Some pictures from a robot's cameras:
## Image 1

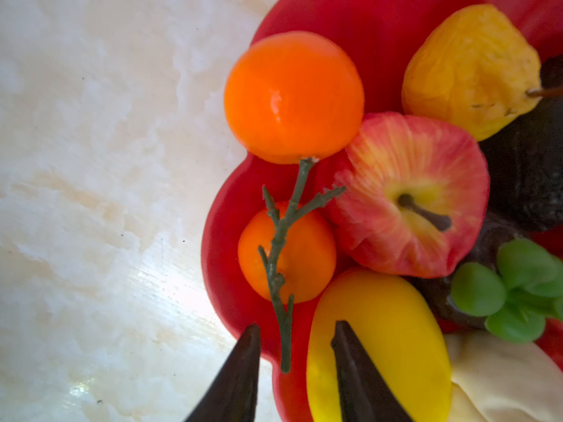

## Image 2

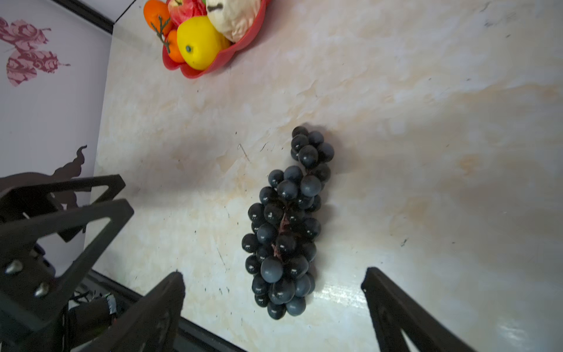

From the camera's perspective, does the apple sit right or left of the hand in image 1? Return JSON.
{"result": "right"}
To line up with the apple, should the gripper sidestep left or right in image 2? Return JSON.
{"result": "left"}
